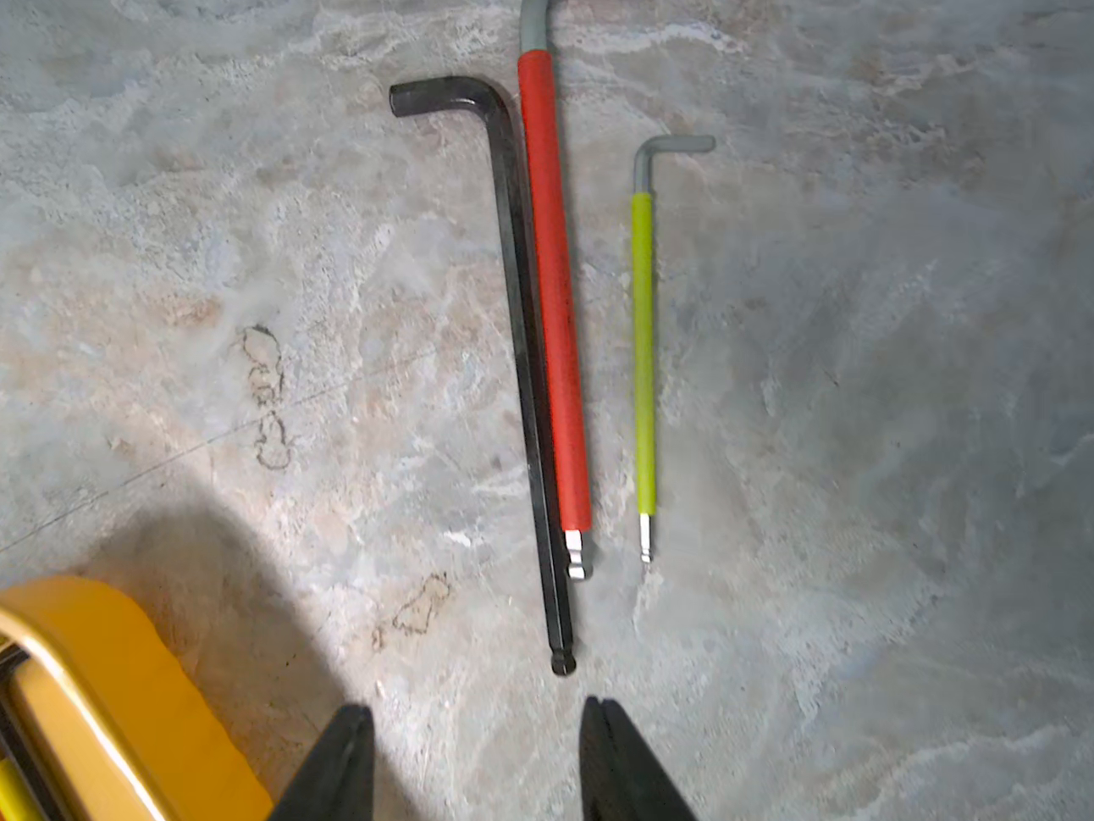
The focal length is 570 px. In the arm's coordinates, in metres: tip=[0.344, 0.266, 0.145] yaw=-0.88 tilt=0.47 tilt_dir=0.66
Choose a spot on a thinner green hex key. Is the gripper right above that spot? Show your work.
Thinner green hex key: pixel (671, 143)
Going straight down, the gripper lands at: (461, 544)
Offset right in the image ≈ 0.084 m
Offset up in the image ≈ 0.151 m
Image right, in the arm's axes = (cos(yaw), sin(yaw)) = (cos(-0.88), sin(-0.88)) = (0.637, -0.771)
Image up, in the arm's axes = (-sin(yaw), cos(yaw)) = (0.771, 0.637)
Move = offset right × image right + offset up × image up = 0.084 × (0.637, -0.771) + 0.151 × (0.771, 0.637) = (0.170, 0.031) m
Goal = tip + move = (0.344, 0.266) + (0.170, 0.031) = (0.514, 0.297) m
Length of the move = √(0.170² + 0.031²) = 0.173 m
Lined up (within 0.02 m)? 0.173 ≥ 0.02, so no
